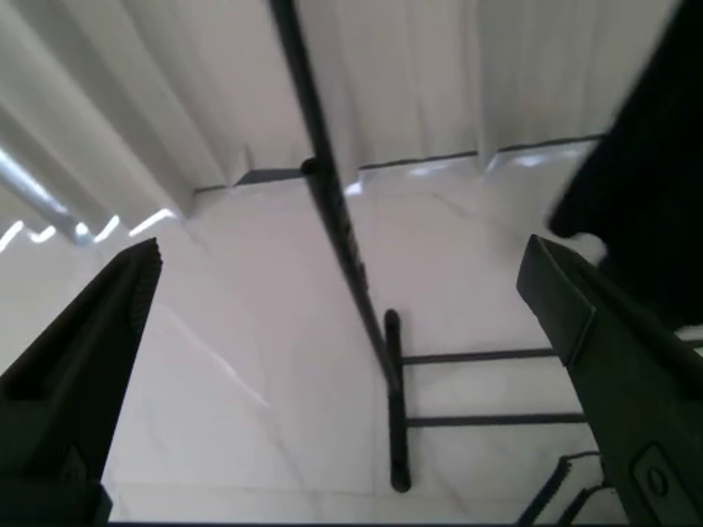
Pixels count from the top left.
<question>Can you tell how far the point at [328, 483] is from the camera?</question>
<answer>The camera depth at the point at [328, 483] is 3.3 ft.</answer>
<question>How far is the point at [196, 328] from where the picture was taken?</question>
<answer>The point at [196, 328] has a depth from the camera of 4.1 ft.</answer>
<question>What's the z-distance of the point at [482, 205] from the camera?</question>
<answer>Measured from the camera, the point at [482, 205] is 4.3 ft away.</answer>
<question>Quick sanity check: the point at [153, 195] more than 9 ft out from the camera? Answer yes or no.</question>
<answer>No</answer>
